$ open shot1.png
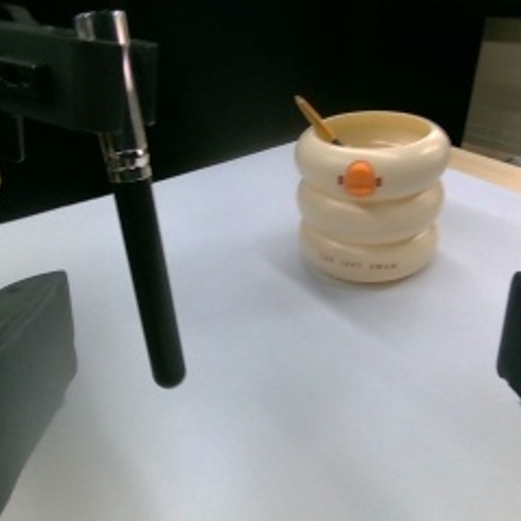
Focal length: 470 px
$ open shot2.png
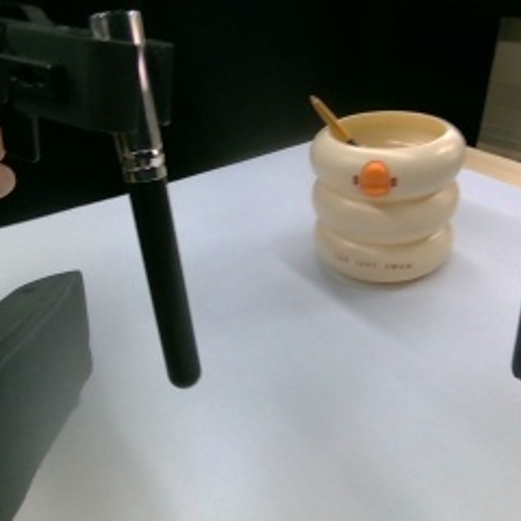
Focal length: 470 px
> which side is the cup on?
right
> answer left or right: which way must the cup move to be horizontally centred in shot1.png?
left
